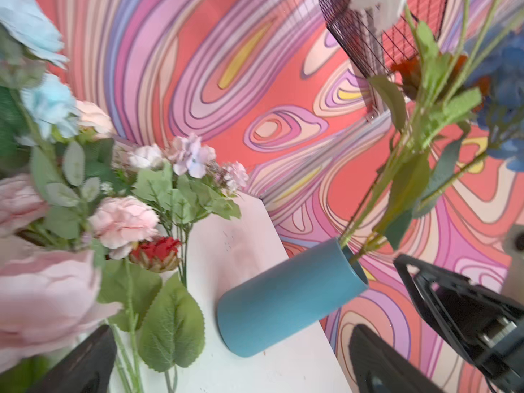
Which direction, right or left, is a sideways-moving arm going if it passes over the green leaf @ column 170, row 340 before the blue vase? right
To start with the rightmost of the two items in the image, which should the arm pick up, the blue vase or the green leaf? the blue vase
